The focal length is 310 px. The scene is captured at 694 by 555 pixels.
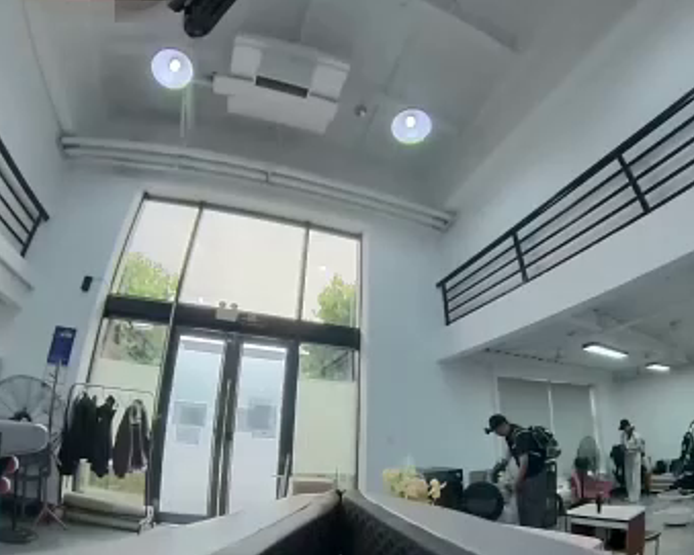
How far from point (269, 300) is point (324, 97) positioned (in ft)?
8.942

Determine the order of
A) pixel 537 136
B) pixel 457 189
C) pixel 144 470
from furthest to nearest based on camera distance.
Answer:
pixel 457 189 > pixel 537 136 > pixel 144 470

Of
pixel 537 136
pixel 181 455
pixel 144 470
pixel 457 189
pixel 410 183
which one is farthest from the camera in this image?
pixel 410 183

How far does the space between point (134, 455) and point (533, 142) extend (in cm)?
572.5

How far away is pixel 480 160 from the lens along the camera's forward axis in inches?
168.16

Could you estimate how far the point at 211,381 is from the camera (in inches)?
132.84

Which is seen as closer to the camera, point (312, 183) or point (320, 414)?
point (320, 414)

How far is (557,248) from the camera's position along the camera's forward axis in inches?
116.17

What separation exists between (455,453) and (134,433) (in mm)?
3967

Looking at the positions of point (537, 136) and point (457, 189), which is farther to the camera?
point (457, 189)

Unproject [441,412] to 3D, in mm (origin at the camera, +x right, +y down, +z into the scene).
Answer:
(1321, 1827, 3881)

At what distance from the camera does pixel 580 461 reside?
312.4cm

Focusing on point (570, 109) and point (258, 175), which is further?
point (258, 175)

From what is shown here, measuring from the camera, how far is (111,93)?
149.48 inches

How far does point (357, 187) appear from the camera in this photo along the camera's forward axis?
15.055 ft

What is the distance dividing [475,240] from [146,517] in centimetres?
524.7

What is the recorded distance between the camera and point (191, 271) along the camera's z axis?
155.75 inches

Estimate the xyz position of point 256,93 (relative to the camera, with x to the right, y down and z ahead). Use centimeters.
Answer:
(-108.6, -232.0, 363.0)

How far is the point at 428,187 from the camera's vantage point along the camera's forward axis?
17.968ft

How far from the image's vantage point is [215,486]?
9.192 feet

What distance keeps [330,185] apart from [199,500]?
4.436 m

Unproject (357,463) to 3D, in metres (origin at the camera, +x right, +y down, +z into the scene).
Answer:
(0.137, 2.333, 3.428)

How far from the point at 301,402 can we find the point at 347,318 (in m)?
1.381
